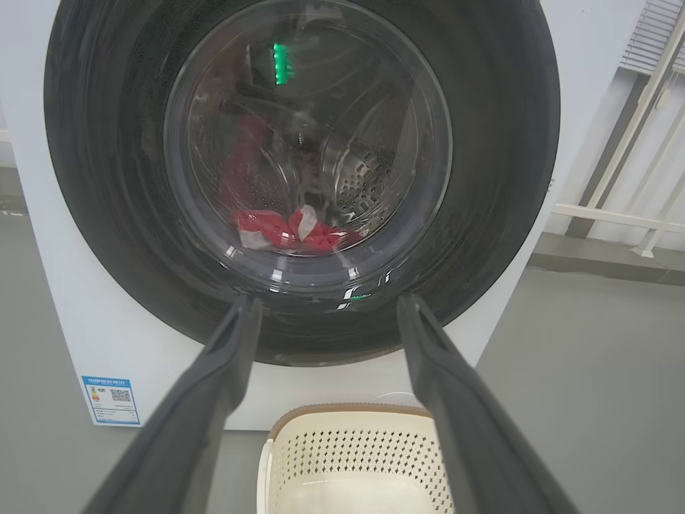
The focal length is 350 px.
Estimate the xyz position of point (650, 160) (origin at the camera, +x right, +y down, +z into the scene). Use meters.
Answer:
(1.085, -0.341, 1.215)

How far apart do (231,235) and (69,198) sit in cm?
18.6

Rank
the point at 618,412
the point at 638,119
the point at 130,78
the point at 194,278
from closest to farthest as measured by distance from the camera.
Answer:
the point at 130,78 → the point at 194,278 → the point at 618,412 → the point at 638,119

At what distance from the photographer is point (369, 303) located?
43.0 cm

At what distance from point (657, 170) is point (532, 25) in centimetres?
134.2

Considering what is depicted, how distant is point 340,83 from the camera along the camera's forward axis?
368 mm

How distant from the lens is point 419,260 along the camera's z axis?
0.414 metres

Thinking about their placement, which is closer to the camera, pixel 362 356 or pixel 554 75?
pixel 554 75

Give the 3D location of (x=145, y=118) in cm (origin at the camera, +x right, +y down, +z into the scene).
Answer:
(-18.9, -13.4, 32.1)

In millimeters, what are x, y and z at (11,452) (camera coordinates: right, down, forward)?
(-497, 296, 483)

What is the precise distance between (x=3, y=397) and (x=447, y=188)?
0.778 m

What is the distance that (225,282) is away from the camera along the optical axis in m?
0.406

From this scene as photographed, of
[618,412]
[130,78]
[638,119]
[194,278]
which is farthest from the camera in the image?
[638,119]

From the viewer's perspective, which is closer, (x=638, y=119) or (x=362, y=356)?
(x=362, y=356)

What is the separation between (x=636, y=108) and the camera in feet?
3.704

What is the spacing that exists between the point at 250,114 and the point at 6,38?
22.9cm

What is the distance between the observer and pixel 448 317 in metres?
0.427

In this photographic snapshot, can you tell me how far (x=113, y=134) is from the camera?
312 mm

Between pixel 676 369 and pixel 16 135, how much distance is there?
4.693 ft

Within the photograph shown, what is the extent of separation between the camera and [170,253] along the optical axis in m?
0.374

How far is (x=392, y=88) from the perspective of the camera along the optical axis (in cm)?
36.2

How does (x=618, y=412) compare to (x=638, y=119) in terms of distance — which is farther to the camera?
(x=638, y=119)

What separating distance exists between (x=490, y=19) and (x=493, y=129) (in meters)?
0.094
